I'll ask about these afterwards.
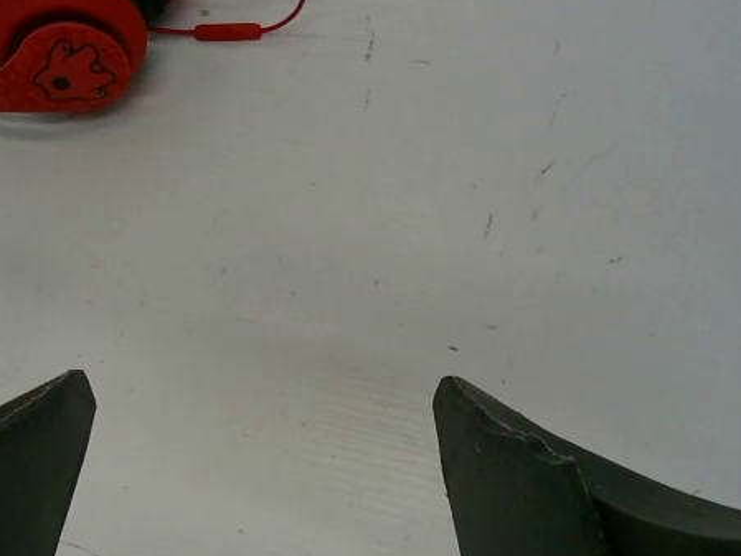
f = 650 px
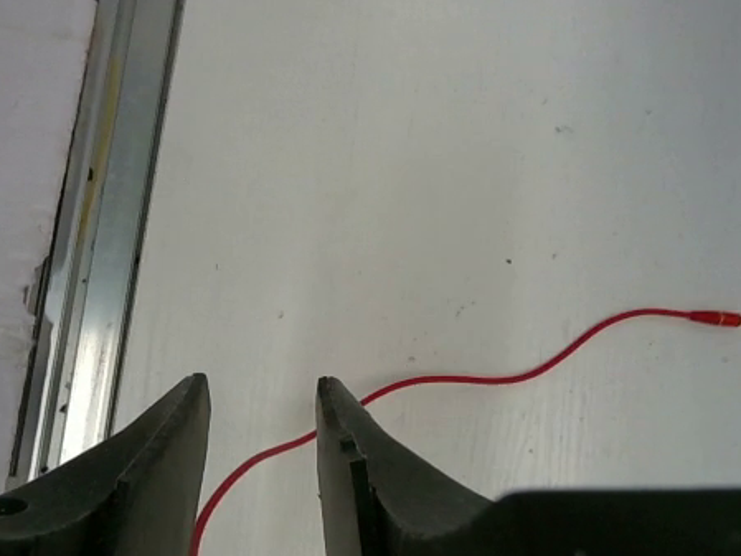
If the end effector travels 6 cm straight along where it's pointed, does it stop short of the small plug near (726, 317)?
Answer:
yes
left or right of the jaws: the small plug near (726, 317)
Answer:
Right, no doubt.
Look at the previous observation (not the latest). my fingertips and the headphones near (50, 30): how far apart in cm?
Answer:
Around 27.4 cm, I'd say.
